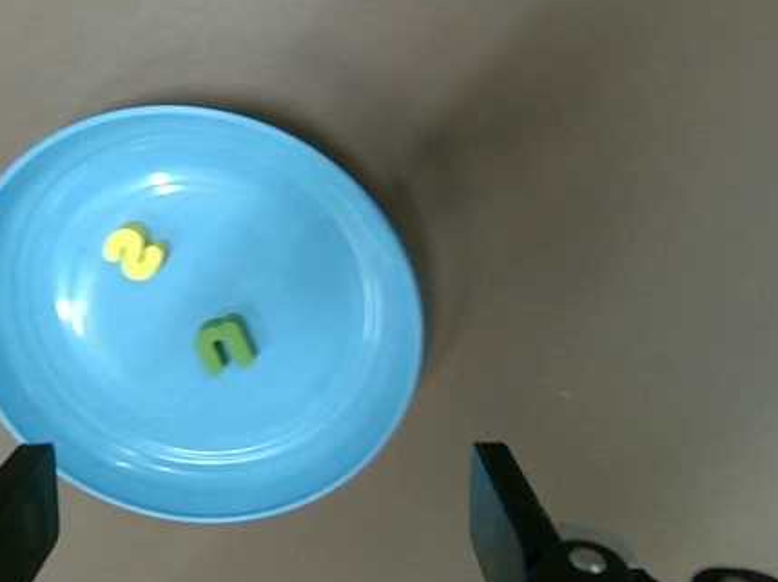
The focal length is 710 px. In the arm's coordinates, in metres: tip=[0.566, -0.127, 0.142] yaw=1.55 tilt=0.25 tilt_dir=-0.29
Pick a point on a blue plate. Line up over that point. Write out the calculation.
Blue plate: pixel (189, 303)
Where the gripper would land: (308, 230)
Gap right in the picture ≈ -0.054 m
Gap up in the picture ≈ -0.036 m
Picture right, in the arm's axes = (cos(yaw), sin(yaw)) = (cos(1.55), sin(1.55)) = (0.021, 1.000)
Picture up, in the arm's axes = (-sin(yaw), cos(yaw)) = (-1.000, 0.021)
Move = gap right × picture right + gap up × picture up = -0.054 × (0.021, 1.000) + (-0.036) × (-1.000, 0.021) = (0.035, -0.055) m
Target = tip + move = (0.566, -0.127) + (0.035, -0.055) = (0.601, -0.182) m
Length of the move = √(0.035² + (-0.055)²) = 0.065 m
Already lined up (within 0.02 m)? 0.065 ≥ 0.02, so no
